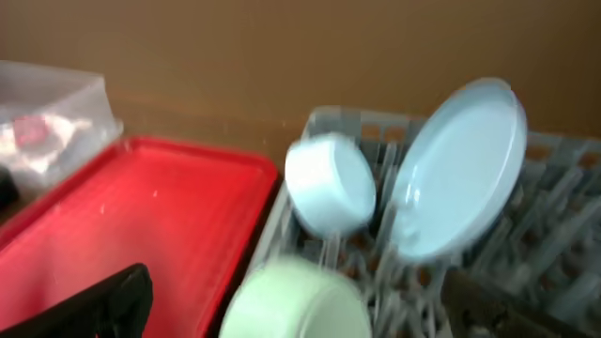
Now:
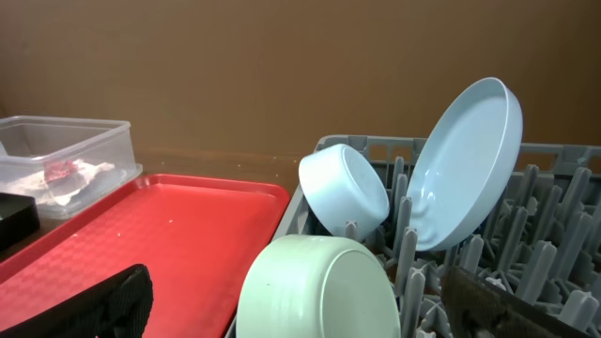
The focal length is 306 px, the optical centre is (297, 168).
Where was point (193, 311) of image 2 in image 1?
[180, 299]
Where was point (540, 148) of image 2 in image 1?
[538, 139]
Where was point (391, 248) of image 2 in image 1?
[374, 238]
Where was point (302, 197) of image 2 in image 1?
[288, 197]
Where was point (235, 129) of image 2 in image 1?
[221, 85]
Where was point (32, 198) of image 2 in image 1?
[5, 168]
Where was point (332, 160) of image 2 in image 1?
[321, 159]
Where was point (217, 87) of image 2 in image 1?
[200, 38]
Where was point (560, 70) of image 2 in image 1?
[578, 46]
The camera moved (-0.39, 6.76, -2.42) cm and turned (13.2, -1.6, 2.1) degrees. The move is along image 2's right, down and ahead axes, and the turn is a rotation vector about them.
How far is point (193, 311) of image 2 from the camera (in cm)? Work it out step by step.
Match in image 1: (180, 299)
Lens distortion: small
Without the rotation = (180, 299) rotated by (-13.2, 1.6, -2.1) degrees = (181, 396)
Disparity in y = 396 − 311 = 85 px
Pixels from centre = 396 − 168 = 228 px
Depth = (focal length × move down − pixels from centre × move ahead) ÷ disparity = (306 × 6.76 − 228 × (-2.42)) ÷ 85 = (2068.56 − (-551.76)) ÷ 85 = 2620.32 ÷ 85 = 30.8 cm
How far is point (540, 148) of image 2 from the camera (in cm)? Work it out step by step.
Match in image 1: (538, 139)
Lens distortion: small
Without the rotation = (538, 139) rotated by (-13.2, 1.6, -2.1) degrees = (553, 201)
Disparity in y = 201 − 148 = 53 px
Pixels from centre = 201 − 168 = 33 px
Depth = (focal length × move down − pixels from centre × move ahead) ÷ disparity = (306 × 6.76 − 33 × (-2.42)) ÷ 53 = (2068.56 − (-79.86)) ÷ 53 = 2148.42 ÷ 53 = 40.5 cm
